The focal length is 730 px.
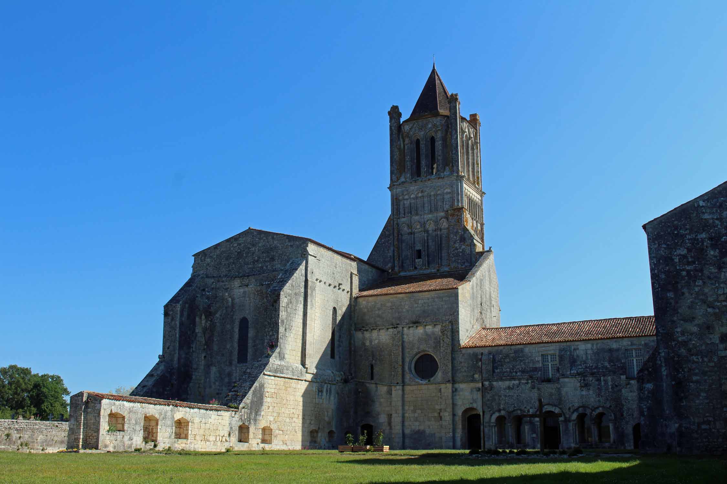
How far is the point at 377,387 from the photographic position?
4059 centimetres

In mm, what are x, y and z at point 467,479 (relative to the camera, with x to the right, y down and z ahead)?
(2205, 5043, 15445)

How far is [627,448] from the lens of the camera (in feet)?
102

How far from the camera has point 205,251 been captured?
42.7 metres

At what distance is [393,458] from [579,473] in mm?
8798

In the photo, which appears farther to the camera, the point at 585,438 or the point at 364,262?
the point at 364,262

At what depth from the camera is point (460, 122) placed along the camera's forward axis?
1982 inches

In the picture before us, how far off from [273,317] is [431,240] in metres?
15.1

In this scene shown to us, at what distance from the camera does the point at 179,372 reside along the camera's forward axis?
39000 millimetres

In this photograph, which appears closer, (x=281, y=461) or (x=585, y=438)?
(x=281, y=461)

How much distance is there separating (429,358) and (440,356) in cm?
94

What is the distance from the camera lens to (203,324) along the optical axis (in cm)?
4078

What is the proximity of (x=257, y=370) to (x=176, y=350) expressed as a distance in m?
6.35

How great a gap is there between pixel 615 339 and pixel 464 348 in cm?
775

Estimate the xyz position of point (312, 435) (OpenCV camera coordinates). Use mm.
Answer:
(-2664, 10078, 37969)

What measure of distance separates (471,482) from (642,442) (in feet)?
34.1

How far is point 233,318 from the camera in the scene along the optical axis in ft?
133

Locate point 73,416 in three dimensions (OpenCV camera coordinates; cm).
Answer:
(-1046, 631, 2633)

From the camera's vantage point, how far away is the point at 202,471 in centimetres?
1745

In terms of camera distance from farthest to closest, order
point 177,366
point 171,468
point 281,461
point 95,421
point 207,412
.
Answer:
point 177,366
point 207,412
point 95,421
point 281,461
point 171,468

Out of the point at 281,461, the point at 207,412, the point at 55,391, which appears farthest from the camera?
the point at 55,391

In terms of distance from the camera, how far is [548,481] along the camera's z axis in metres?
14.7

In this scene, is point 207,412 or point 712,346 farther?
point 207,412
